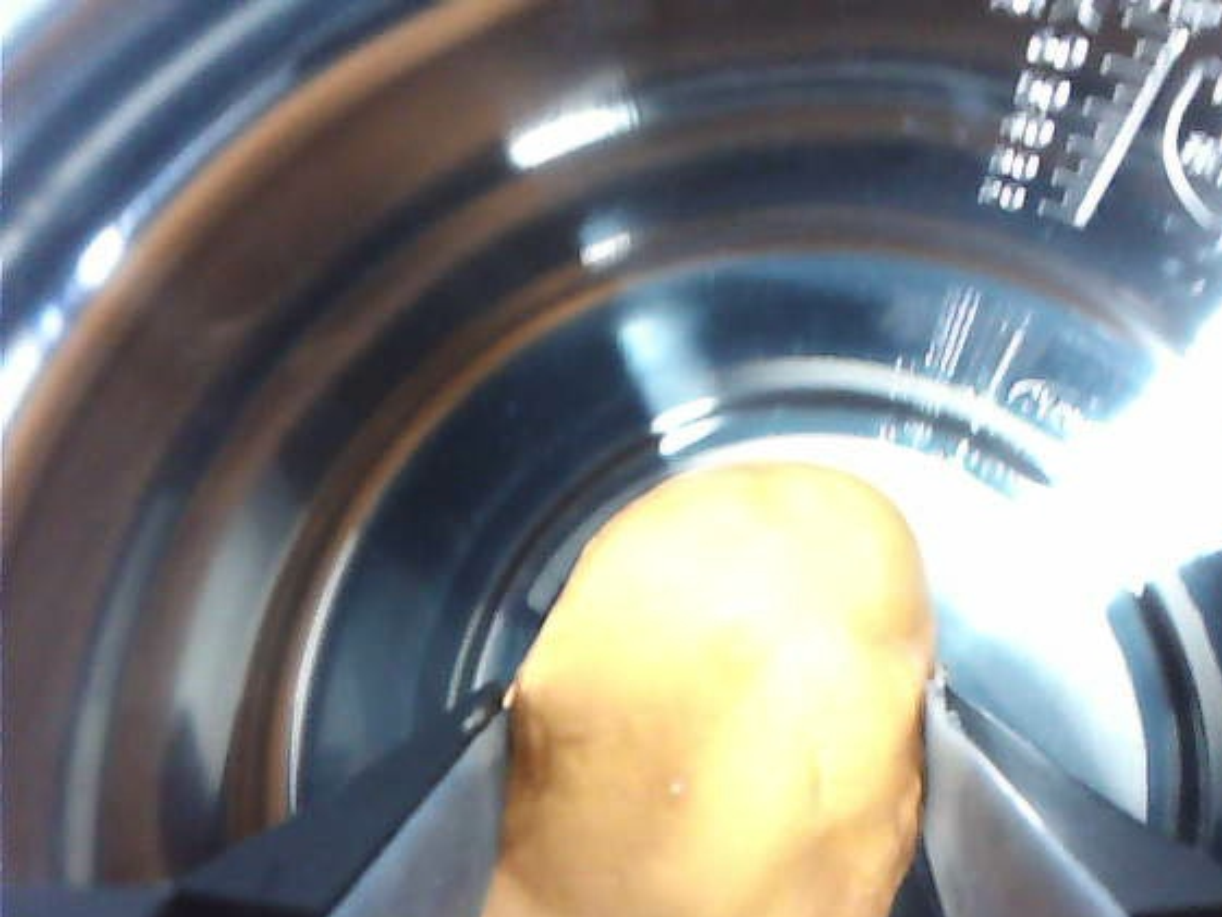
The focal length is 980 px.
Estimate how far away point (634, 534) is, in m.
0.136
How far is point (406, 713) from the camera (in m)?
0.176
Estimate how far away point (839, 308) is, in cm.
18.2
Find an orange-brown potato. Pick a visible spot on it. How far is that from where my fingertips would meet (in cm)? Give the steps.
Where the fingertips would meet: pixel (713, 709), depth ≈ 13.4 cm
Orange-brown potato: pixel (730, 698), depth ≈ 12.4 cm
Forward = object depth - fingertip depth = 12.4 - 13.4 = -1.0 cm
Right of the fingertips ≈ 0.2 cm
Down from the fingertips ≈ -0.3 cm
Total distance = √(forward² + right² + down²) = √((-1.0)² + 0.2² + (-0.3)²) = 1.1 cm
